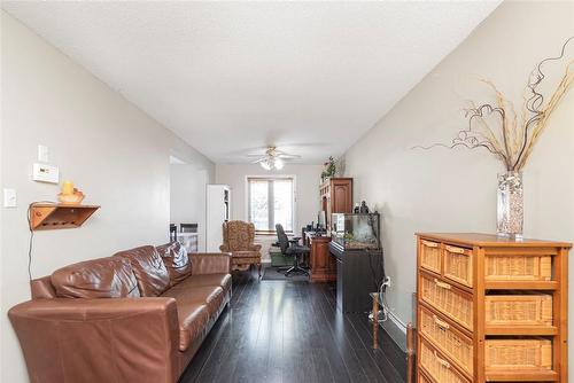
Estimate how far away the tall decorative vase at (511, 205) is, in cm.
164.0
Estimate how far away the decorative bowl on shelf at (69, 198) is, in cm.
225.2
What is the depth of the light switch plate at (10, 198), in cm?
190.9
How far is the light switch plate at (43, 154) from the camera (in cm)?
217.5
